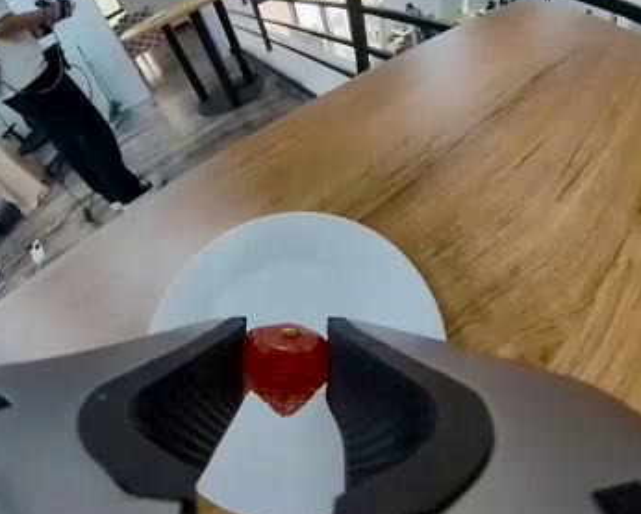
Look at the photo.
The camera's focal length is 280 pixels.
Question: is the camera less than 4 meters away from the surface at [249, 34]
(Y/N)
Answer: Y

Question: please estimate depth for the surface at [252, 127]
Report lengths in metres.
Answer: 1.44 meters

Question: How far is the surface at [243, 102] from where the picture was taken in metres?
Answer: 1.59 meters

